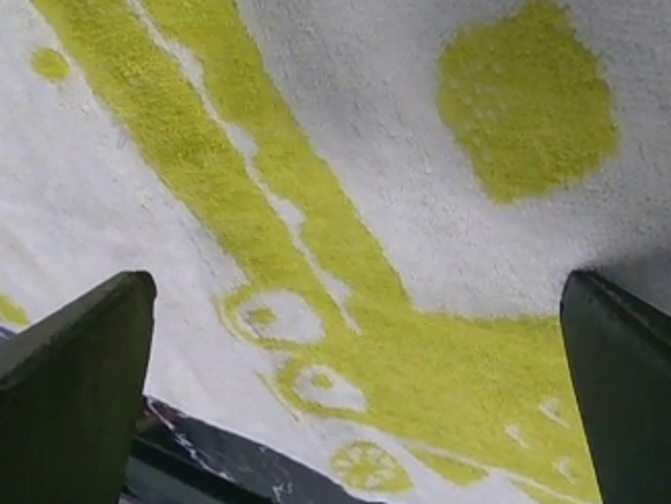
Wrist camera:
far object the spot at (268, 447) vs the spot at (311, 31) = spot at (268, 447)
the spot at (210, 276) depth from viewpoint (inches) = 9
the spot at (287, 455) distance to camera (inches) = 13
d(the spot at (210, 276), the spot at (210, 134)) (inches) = 3
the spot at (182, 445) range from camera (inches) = 17
